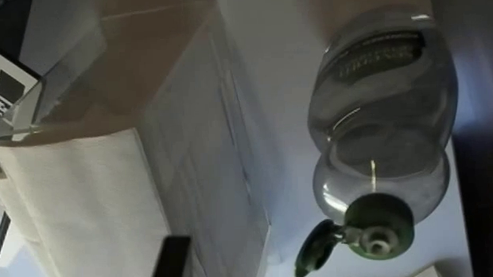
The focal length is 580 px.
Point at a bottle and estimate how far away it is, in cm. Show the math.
Location: (386, 89)
Edges: (312, 138), (444, 148)
Apparent size = sqrt((444 - 312)^2 + (148 - 138)^2) = 132 px
Actual size ≈ 7.0 cm
Depth = focal length * actual size / apparent size = 580 * 7.0 / 132 = 30.8 cm
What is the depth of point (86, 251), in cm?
34.3
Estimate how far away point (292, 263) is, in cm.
56.5
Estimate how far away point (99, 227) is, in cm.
33.0
